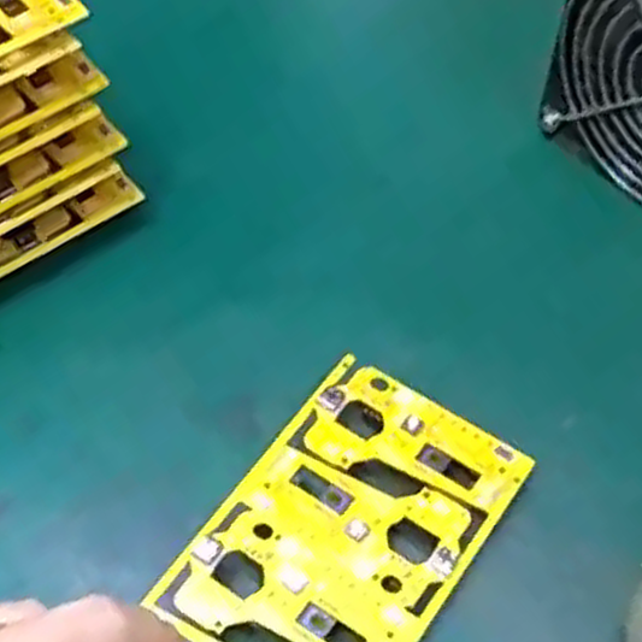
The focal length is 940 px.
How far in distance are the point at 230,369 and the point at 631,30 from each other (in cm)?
20.1

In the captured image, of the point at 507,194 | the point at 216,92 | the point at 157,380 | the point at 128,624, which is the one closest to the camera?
the point at 128,624

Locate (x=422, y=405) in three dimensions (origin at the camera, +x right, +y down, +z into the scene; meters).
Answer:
(0.036, 0.030, 0.336)

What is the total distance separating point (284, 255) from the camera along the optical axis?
0.404m

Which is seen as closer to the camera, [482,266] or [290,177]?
[482,266]

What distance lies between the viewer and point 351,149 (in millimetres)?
452

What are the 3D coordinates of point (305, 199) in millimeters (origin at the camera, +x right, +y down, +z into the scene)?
(-7, -54, 429)

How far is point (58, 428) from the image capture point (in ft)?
1.164

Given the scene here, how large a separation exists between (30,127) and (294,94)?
0.168 metres

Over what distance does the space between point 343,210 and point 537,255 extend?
0.289 ft

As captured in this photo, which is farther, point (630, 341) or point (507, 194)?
point (507, 194)

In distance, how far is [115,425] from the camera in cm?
35.6

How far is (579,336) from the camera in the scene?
379 millimetres

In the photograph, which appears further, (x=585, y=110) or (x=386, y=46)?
(x=386, y=46)

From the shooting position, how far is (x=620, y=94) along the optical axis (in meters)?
0.384

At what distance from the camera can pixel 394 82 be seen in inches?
18.78

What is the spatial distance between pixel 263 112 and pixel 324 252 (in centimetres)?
10.0

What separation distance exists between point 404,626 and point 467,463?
63 mm

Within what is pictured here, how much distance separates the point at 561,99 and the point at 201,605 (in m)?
0.264

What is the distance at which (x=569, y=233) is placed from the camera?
40.6cm

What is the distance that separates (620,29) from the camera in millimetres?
370

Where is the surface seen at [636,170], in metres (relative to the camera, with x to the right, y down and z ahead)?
(0.132, -0.063, 0.397)

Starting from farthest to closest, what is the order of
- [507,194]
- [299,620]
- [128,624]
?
[507,194] → [299,620] → [128,624]
